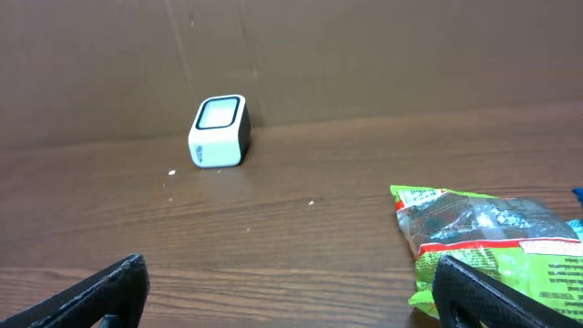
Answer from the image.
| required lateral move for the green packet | Right. |
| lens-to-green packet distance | 0.24 m. |
